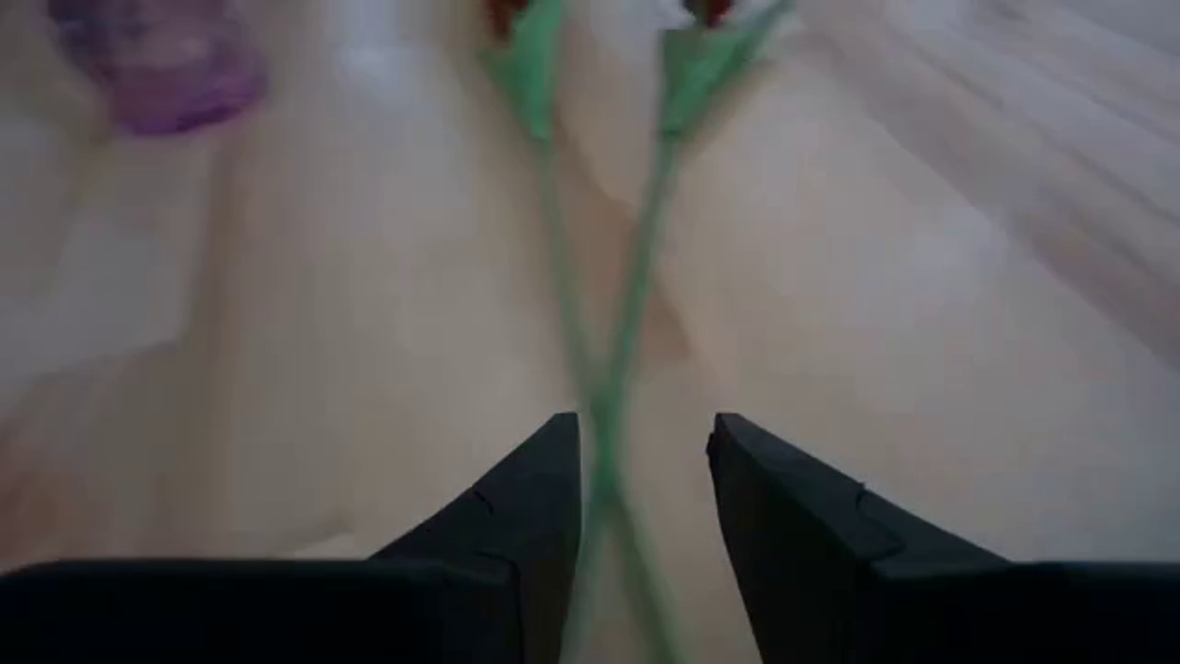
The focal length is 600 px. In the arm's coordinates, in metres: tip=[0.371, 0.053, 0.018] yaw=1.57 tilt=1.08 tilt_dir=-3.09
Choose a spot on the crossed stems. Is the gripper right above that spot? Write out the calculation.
Crossed stems: pixel (607, 428)
Spot straight below the gripper: (655, 510)
Gap right in the picture ≈ -0.011 m
Gap up in the picture ≈ 0.021 m
Picture right, in the arm's axes = (cos(yaw), sin(yaw)) = (cos(1.57), sin(1.57)) = (0.001, 1.000)
Picture up, in the arm's axes = (-sin(yaw), cos(yaw)) = (-1.000, 0.001)
Move = gap right × picture right + gap up × picture up = -0.011 × (0.001, 1.000) + 0.021 × (-1.000, 0.001) = (-0.021, -0.011) m
Goal = tip + move = (0.371, 0.053) + (-0.021, -0.011) = (0.350, 0.042) m
Length of the move = √((-0.021)² + (-0.011)²) = 0.024 m
Lined up (within 0.02 m)? 0.024 ≥ 0.02, so no
